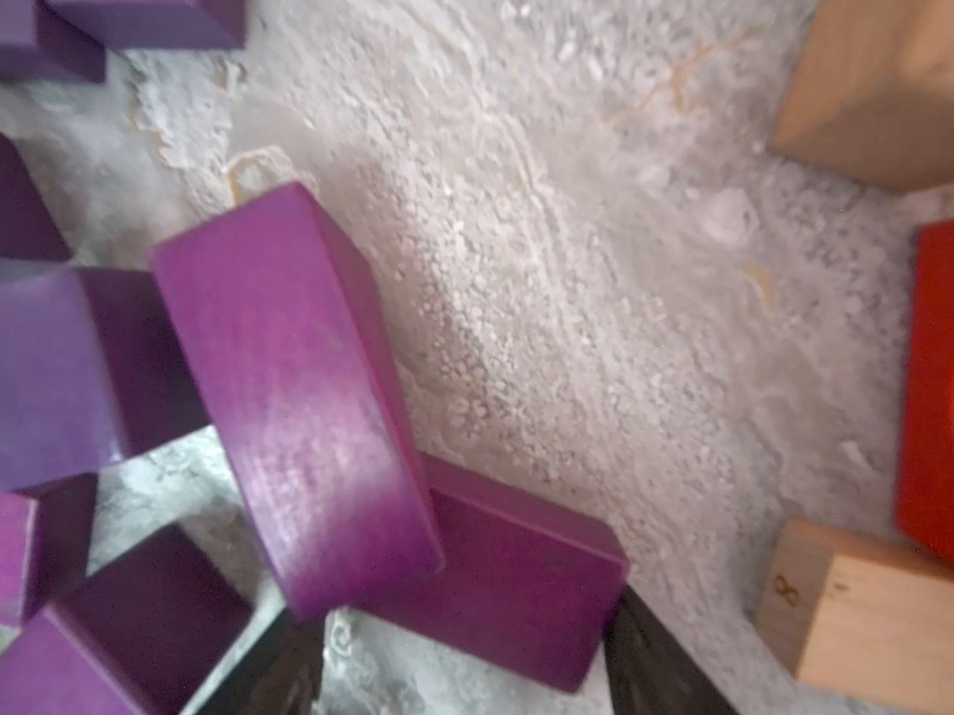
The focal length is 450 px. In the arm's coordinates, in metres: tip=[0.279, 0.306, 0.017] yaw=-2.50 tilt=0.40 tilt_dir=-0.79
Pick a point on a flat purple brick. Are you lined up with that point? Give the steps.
Flat purple brick: pixel (509, 584)
Spot straight below the gripper: (460, 609)
Gap right in the image ≈ 0.011 m
Gap up in the image ≈ 0.011 m
Image right, in the arm's axes = (cos(yaw), sin(yaw)) = (cos(-2.50), sin(-2.50)) = (-0.801, -0.598)
Image up, in the arm's axes = (-sin(yaw), cos(yaw)) = (0.598, -0.801)
Move = gap right × image right + gap up × image up = 0.011 × (-0.801, -0.598) + 0.011 × (0.598, -0.801) = (-0.002, -0.015) m
New position = tip + move = (0.279, 0.306) + (-0.002, -0.015) = (0.277, 0.291) m
Distance to move = √((-0.002)² + (-0.015)²) = 0.015 m
Lined up (within 0.02 m)? 0.015 < 0.02, so yes
